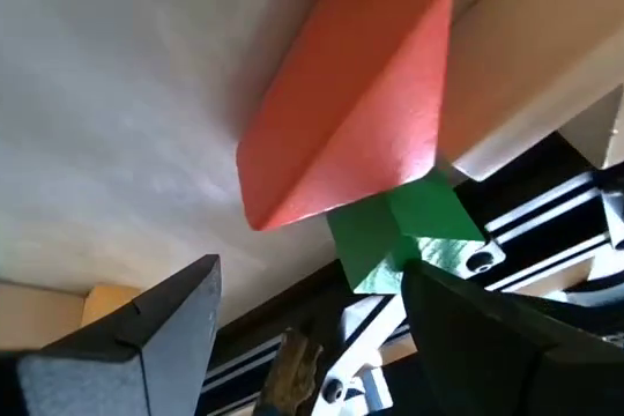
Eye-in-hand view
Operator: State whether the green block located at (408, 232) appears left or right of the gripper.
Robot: Right
